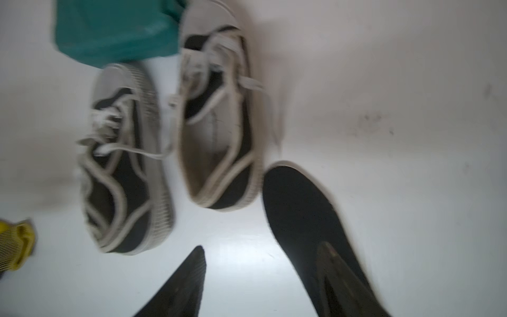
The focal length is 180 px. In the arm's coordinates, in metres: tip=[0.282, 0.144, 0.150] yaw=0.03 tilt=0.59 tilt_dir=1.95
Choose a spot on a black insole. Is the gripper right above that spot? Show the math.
Black insole: pixel (301, 208)
Where the gripper would land: (281, 209)
Gap right in the image ~ 0.025 m
Gap up in the image ~ 0.002 m
Image right, in the arm's axes = (cos(yaw), sin(yaw)) = (cos(0.03), sin(0.03)) = (1.000, 0.030)
Image up, in the arm's axes = (-sin(yaw), cos(yaw)) = (-0.030, 1.000)
Move = gap right * image right + gap up * image up = 0.025 * (1.000, 0.030) + 0.002 * (-0.030, 1.000) = (0.025, 0.003) m
New position = tip + move = (0.282, 0.144) + (0.025, 0.003) = (0.307, 0.147) m
Length of the move = sqrt(0.025**2 + 0.003**2) = 0.025 m
Lined up (within 0.02 m)? 0.025 >= 0.02, so no
